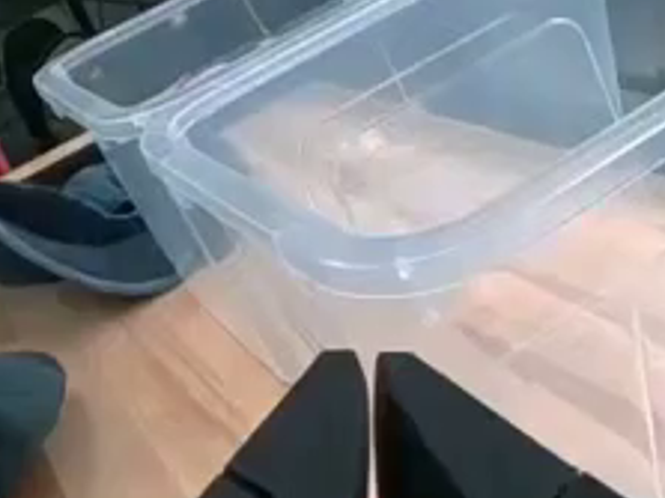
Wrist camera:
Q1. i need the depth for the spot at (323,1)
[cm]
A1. The spot at (323,1) appears at a camera distance of 55.1 cm.

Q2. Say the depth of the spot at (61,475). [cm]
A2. Measured from the camera, the spot at (61,475) is 44.2 cm away.

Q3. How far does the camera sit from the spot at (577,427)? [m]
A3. In camera coordinates, the spot at (577,427) has a depth of 0.241 m.

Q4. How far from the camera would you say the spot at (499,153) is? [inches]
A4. The spot at (499,153) appears at a camera distance of 17.1 in.

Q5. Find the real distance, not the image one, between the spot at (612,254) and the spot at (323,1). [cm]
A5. Between the spot at (612,254) and the spot at (323,1), the distance is 36.3 cm.

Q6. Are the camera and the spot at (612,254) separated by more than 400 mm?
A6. No.

